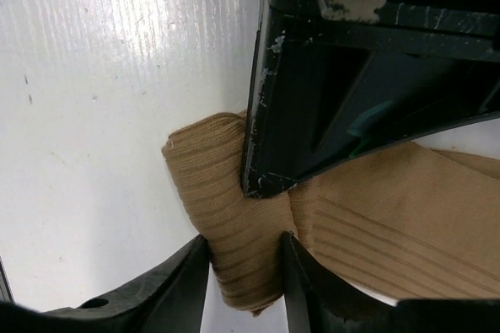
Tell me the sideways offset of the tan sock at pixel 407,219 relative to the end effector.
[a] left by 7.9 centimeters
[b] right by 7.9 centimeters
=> [b]
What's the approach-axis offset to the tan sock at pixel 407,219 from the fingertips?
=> 1.5 centimeters
